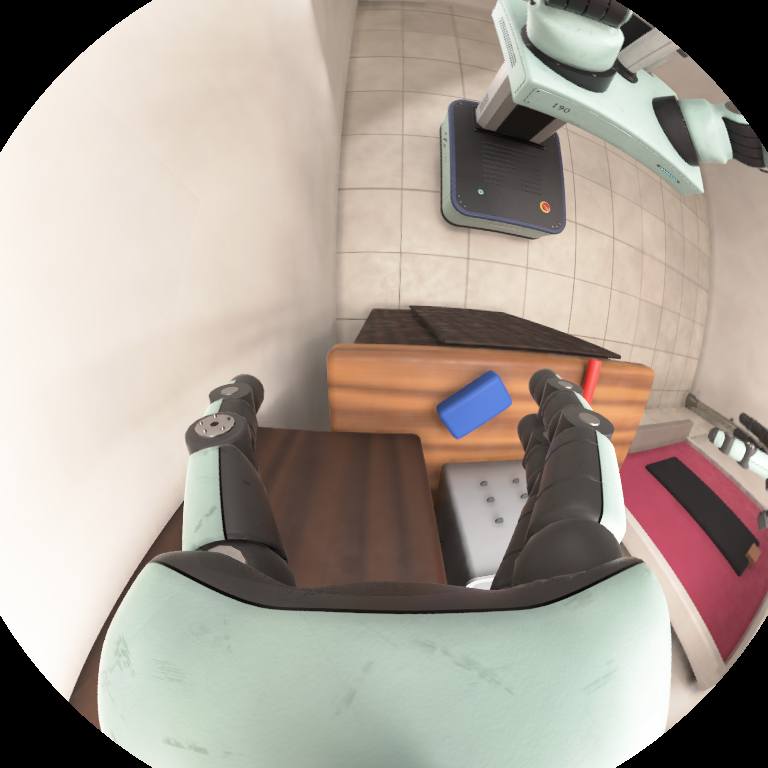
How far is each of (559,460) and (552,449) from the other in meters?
0.012

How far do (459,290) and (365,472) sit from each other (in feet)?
3.379

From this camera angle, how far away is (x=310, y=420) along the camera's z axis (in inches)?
31.59

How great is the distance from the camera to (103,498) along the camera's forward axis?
11.7 cm

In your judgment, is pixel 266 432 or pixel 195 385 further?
pixel 266 432

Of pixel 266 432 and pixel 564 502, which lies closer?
pixel 564 502

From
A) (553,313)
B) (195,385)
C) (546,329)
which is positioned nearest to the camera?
(195,385)

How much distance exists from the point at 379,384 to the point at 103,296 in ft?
1.113

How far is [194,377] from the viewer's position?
26.3 cm

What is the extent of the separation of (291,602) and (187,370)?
30.9 centimetres

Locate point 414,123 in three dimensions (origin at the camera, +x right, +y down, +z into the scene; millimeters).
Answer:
(140, -1193, 822)

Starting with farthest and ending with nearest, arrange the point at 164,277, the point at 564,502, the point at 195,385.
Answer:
the point at 195,385 > the point at 164,277 > the point at 564,502

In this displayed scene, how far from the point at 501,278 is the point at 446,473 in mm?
1032

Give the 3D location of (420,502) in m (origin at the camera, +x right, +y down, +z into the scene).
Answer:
(0.038, 0.124, 0.263)

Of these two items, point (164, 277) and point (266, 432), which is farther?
point (266, 432)

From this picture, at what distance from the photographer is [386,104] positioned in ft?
2.554

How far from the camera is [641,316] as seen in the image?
43.54 inches

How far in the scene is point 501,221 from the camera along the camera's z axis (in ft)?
2.569

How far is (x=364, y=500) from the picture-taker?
26.4 centimetres

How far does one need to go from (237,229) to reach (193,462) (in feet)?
1.259

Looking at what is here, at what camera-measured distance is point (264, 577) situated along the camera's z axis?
0.116ft

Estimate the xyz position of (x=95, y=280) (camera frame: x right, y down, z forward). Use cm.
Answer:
(-22.1, -7.9, 10.9)

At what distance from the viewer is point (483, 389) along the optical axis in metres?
0.340
